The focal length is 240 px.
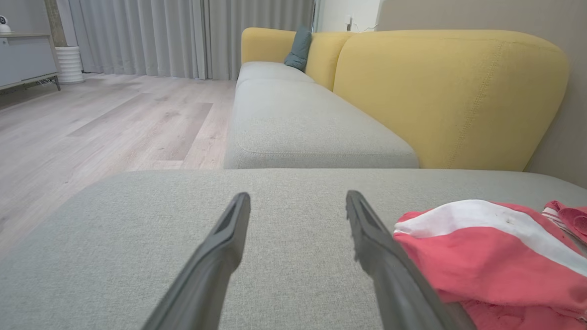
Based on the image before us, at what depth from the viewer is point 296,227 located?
0.302 meters

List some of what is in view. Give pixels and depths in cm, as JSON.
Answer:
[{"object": "yellow backrest", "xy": [450, 98], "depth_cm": 66.5}]

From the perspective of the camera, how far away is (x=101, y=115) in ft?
5.818

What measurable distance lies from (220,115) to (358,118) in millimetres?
1396

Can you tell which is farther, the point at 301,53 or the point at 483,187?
the point at 301,53

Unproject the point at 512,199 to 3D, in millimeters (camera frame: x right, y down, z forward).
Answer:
(387, 60, 409)

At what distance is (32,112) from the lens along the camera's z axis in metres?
1.707

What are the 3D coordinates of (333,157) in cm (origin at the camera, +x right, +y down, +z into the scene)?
(10.6, -2.0, 65.0)

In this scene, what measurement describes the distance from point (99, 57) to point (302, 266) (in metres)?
4.224

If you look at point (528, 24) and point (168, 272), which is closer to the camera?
point (168, 272)

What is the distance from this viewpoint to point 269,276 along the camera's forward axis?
23.8 cm

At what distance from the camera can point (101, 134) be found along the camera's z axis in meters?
1.466

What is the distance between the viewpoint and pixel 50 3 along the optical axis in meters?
2.363

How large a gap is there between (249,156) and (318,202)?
313mm

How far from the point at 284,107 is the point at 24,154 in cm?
134.1

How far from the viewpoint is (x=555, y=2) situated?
662 millimetres

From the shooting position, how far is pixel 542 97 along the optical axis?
59.9 cm

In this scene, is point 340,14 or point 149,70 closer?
point 340,14
